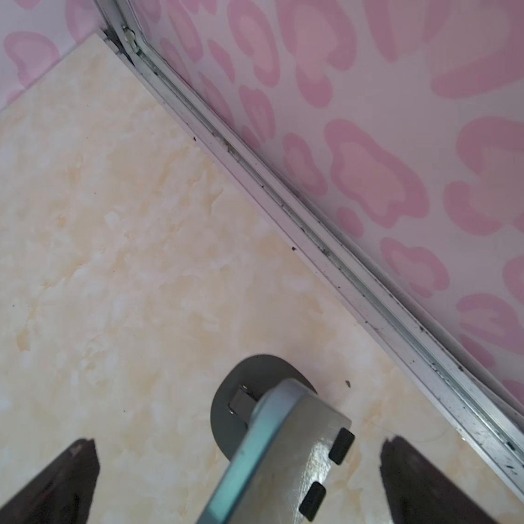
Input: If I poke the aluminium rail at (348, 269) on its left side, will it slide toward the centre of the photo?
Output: no
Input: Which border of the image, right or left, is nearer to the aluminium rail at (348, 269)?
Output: right
